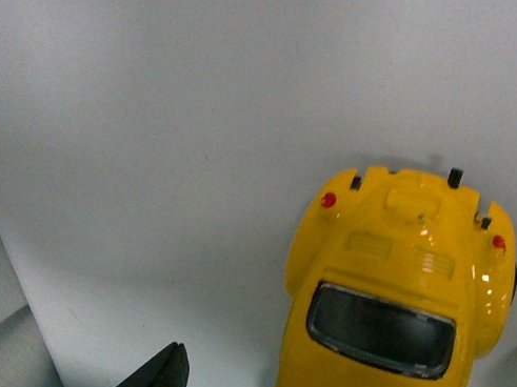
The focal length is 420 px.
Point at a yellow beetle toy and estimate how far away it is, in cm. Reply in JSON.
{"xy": [393, 346], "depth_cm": 7.5}
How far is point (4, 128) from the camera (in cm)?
12.3
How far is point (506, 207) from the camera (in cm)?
9.0
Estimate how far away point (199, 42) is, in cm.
9.2
